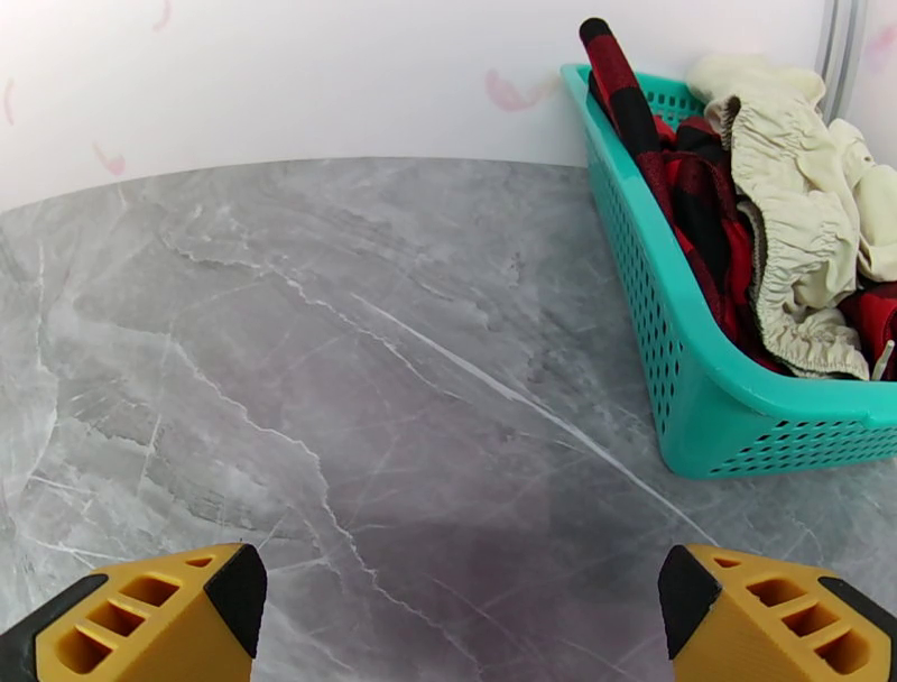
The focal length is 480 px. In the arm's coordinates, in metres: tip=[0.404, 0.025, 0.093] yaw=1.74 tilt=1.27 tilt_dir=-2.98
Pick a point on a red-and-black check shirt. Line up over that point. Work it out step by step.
Red-and-black check shirt: pixel (701, 203)
Going straight down, the gripper lands at: (463, 639)
Error right in the picture ≈ 0.106 m
Error up in the picture ≈ 0.145 m
Picture right, in the arm's axes = (cos(yaw), sin(yaw)) = (cos(1.74), sin(1.74)) = (-0.168, 0.986)
Picture up, in the arm's axes = (-sin(yaw), cos(yaw)) = (-0.986, -0.168)
Move = error right × picture right + error up × picture up = 0.106 × (-0.168, 0.986) + 0.145 × (-0.986, -0.168) = (-0.161, 0.080) m
Goal = tip + move = (0.404, 0.025) + (-0.161, 0.080) = (0.243, 0.105) m
Distance to move = √((-0.161)² + 0.080²) = 0.180 m
Lined up before the move (within 0.02 m)? 0.180 ≥ 0.02, so no
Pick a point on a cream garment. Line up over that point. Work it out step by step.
Cream garment: pixel (802, 214)
Going straight down, the gripper lands at: (463, 639)
Error right in the picture ≈ 0.138 m
Error up in the picture ≈ 0.113 m
Picture right, in the arm's axes = (cos(yaw), sin(yaw)) = (cos(1.74), sin(1.74)) = (-0.168, 0.986)
Picture up, in the arm's axes = (-sin(yaw), cos(yaw)) = (-0.986, -0.168)
Move = error right × picture right + error up × picture up = 0.138 × (-0.168, 0.986) + 0.113 × (-0.986, -0.168) = (-0.135, 0.117) m
Goal = tip + move = (0.404, 0.025) + (-0.135, 0.117) = (0.269, 0.142) m
Distance to move = √((-0.135)² + 0.117²) = 0.179 m
Lined up before the move (within 0.02 m)? 0.179 ≥ 0.02, so no
